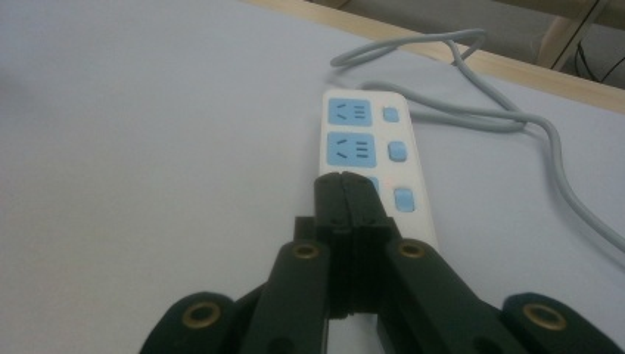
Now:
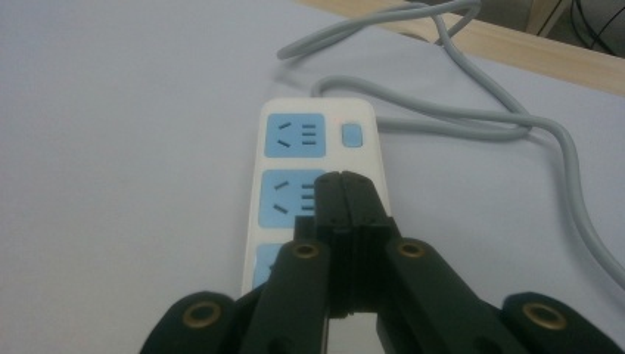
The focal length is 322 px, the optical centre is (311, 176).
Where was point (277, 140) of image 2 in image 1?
[337, 114]
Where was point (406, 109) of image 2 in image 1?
[428, 107]
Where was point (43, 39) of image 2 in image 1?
[148, 46]
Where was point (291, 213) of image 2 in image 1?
[350, 158]
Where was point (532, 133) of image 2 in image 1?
[527, 128]
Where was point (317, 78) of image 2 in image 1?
[360, 82]
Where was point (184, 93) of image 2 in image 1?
[258, 87]
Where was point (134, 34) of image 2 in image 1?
[217, 45]
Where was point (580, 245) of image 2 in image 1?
[561, 204]
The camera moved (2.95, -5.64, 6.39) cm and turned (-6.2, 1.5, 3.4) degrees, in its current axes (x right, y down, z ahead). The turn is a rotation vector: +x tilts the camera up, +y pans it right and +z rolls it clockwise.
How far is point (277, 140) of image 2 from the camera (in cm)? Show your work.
In image 1: (337, 114)
Lens distortion: small
With the camera's turn undone = (337, 114) rotated by (6.2, -1.5, -3.4) degrees = (324, 76)
Parallax in y = 76 - 140 = -64 px
Pixels from centre = 76 - 176 = -100 px
Depth = (focal length * move down - pixels from centre * move ahead) / parallax = (322 * (-5.64) - (-100) * 6.39) / (-64) = (-1816.08 - (-639)) / (-64) = -1177.08 / (-64) = 18.4 cm
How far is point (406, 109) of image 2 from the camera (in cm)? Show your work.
In image 1: (428, 107)
Lens distortion: small
With the camera's turn undone = (428, 107) rotated by (6.2, -1.5, -3.4) degrees = (417, 64)
Parallax in y = 64 - 109 = -45 px
Pixels from centre = 64 - 176 = -112 px
Depth = (focal length * move down - pixels from centre * move ahead) / parallax = (322 * (-5.64) - (-112) * 6.39) / (-45) = (-1816.08 - (-715.68)) / (-45) = -1100.4 / (-45) = 24.5 cm
